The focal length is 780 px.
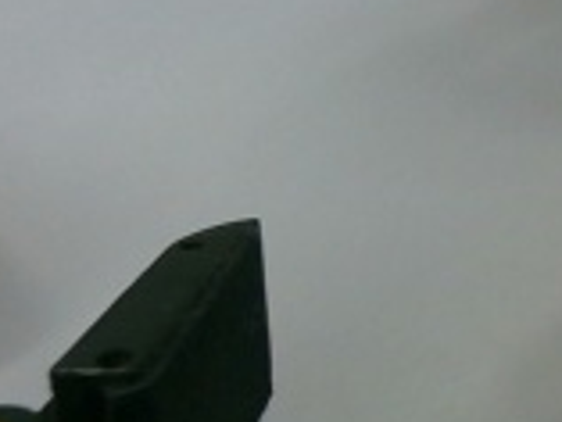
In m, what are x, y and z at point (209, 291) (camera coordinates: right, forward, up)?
(-0.007, 0.084, -0.008)

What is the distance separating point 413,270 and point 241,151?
0.259 feet

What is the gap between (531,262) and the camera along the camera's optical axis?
20.9cm

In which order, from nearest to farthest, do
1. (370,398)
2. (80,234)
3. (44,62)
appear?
1. (370,398)
2. (80,234)
3. (44,62)

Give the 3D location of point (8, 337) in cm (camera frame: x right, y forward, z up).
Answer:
(-7.1, 22.8, -3.4)

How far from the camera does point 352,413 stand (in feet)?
0.620

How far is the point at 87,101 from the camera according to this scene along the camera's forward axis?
0.301 meters

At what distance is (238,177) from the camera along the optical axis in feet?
0.847

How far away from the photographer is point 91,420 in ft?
0.236

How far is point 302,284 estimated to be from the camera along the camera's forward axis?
0.724 ft

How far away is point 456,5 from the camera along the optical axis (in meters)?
0.308

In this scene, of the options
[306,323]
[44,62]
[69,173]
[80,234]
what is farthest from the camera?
[44,62]

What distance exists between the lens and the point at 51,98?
0.307m

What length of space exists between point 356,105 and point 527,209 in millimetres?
77

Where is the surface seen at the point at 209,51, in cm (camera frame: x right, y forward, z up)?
(-2.6, 31.2, 6.2)

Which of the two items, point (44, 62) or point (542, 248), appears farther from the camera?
point (44, 62)

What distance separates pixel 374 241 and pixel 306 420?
0.194 feet

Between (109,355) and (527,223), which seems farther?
(527,223)

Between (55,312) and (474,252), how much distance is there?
0.386 ft

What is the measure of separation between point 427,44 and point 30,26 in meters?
0.165

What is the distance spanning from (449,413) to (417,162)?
0.298 ft

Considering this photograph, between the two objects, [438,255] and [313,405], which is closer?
[313,405]

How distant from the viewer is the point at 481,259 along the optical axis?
214 mm
